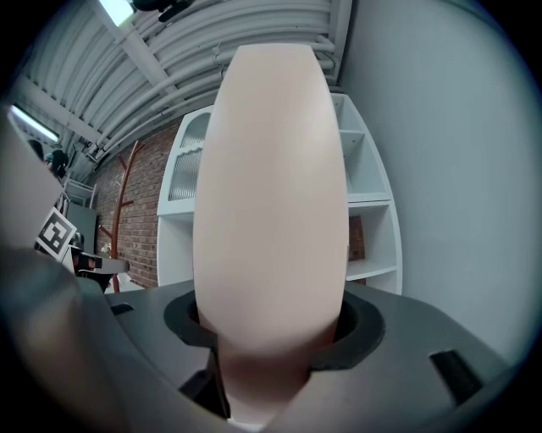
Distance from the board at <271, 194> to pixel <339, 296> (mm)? 66 millimetres
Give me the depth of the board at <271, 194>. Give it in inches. 2.5 inches
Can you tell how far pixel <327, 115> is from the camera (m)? 0.067 metres
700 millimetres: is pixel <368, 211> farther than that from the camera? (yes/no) No
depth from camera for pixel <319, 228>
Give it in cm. 6.1 centimetres
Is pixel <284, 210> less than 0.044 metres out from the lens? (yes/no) No
